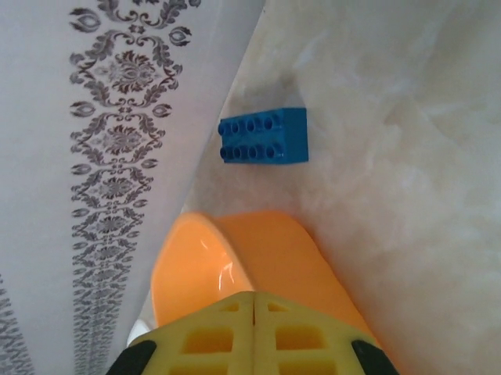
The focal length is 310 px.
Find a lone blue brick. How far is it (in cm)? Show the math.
Position in the image: (264, 135)
Edge pixels: (261, 112), (264, 164)
Span in pixels = √((264 − 261)² + (164 − 112)²) = 52 px
Physical span ≈ 3.1 cm
Distance = focal length × physical span ÷ span in pixels = 310 × 3.1 ÷ 52 = 18.5 cm
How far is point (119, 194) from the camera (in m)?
0.283
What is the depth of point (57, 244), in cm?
29.3
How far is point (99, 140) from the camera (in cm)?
22.4
